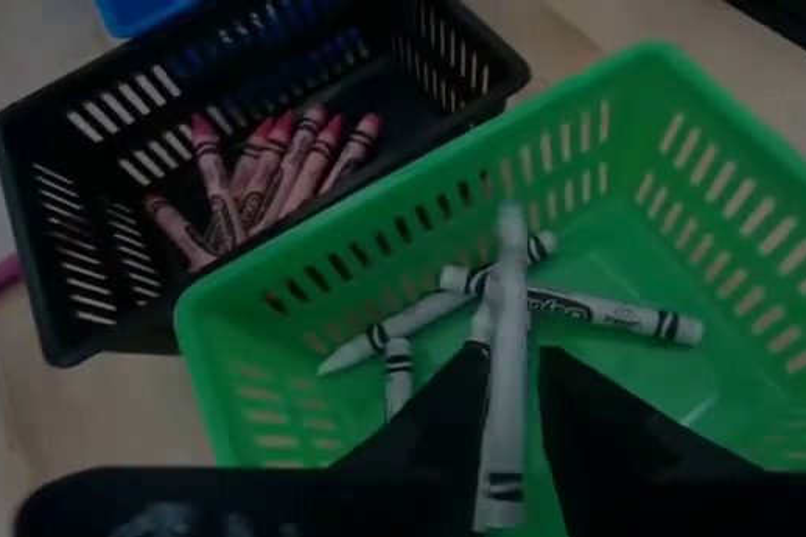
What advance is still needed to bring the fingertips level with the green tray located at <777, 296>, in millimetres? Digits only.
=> 35
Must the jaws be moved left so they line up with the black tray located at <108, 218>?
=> Yes
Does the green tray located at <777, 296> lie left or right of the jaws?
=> right
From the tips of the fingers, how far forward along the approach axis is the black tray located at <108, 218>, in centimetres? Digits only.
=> 8.8
